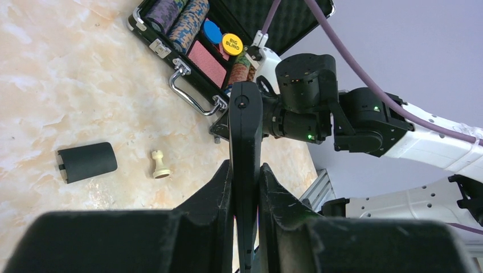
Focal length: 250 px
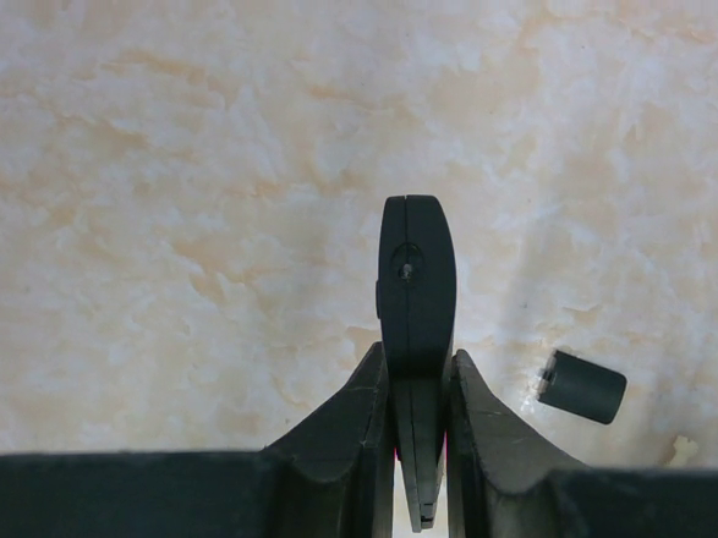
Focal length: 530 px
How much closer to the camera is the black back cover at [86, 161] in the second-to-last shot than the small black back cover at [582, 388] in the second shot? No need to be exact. 8 centimetres.
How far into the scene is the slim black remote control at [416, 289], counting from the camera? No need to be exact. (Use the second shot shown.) 10 centimetres.
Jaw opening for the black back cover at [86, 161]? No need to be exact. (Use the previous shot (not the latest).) 4 centimetres.
